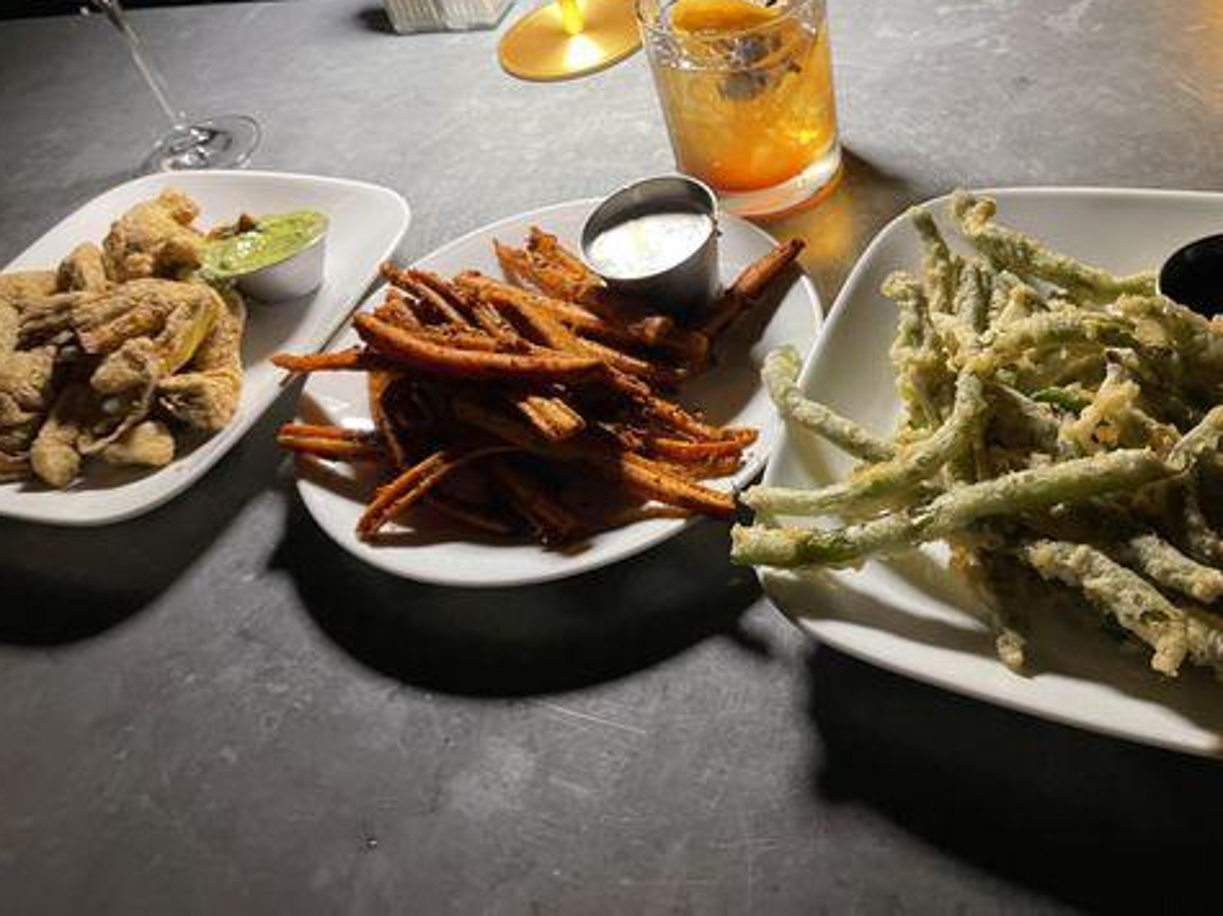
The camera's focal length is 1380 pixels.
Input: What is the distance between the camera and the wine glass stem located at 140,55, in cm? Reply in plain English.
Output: The wine glass stem located at 140,55 is at a depth of 74.3 centimeters.
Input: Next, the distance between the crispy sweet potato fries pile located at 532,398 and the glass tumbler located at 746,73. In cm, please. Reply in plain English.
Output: The crispy sweet potato fries pile located at 532,398 and the glass tumbler located at 746,73 sit about 16.8 centimeters from each other.
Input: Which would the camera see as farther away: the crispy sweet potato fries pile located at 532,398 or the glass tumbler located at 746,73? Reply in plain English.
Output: Of the crispy sweet potato fries pile located at 532,398 and the glass tumbler located at 746,73, the more remote from the camera is the glass tumbler.
